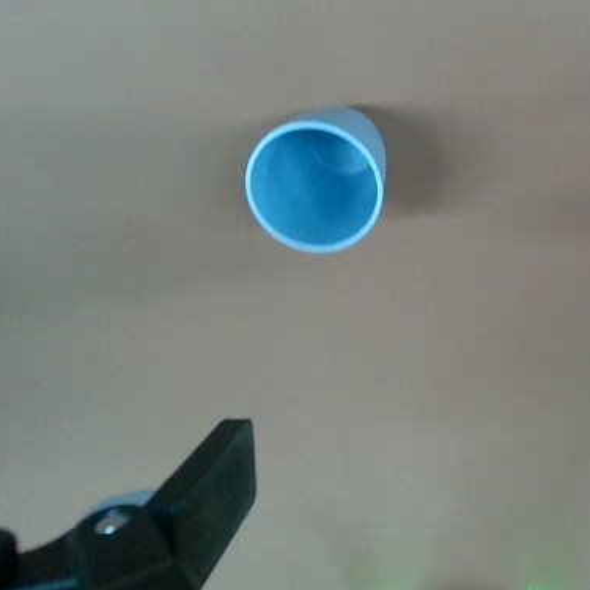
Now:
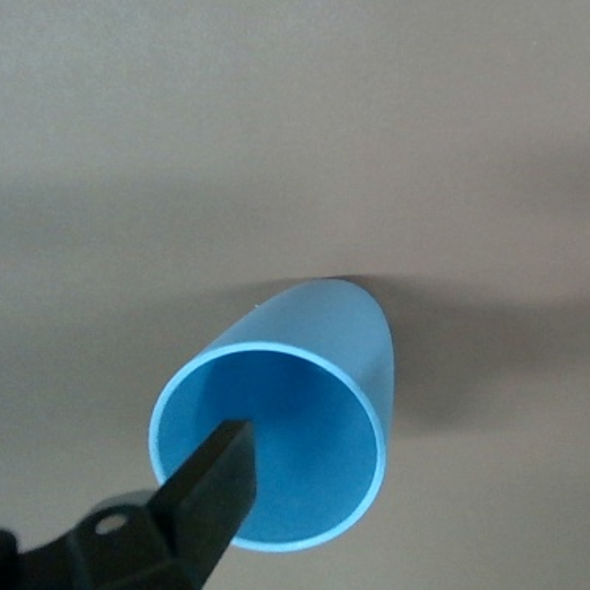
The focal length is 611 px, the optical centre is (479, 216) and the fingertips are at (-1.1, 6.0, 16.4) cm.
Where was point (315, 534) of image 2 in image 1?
[330, 242]
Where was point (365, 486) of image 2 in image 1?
[366, 218]
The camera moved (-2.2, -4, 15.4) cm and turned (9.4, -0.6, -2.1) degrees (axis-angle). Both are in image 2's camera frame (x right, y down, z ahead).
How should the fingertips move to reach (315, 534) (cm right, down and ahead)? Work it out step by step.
Same point in image 1: (330, 242)
Lens distortion: small
Corrected for the turn = (330, 242) rotated by (-9.4, 0.6, 2.1) degrees = (331, 338)
Disparity in y = 338 - 534 = -196 px
Pixels from centre = 338 - 216 = 122 px
Depth = (focal length * move down - pixels from centre * move ahead) / disparity = (611 * (-4) - 122 * 15.4) / (-196) = (-2444 - 1878.8) / (-196) = -4322.8 / (-196) = 22.1 cm
Right of the camera ~ -6.0 cm
Down from the camera ~ 11.7 cm
From the fingertips = (right, down, depth) - fingertips = (-6.0, 11.7, 22.1) - (-1.1, 6.0, 16.4) = (-4.9, 5.7, 5.7) cm
Between the fingers? no
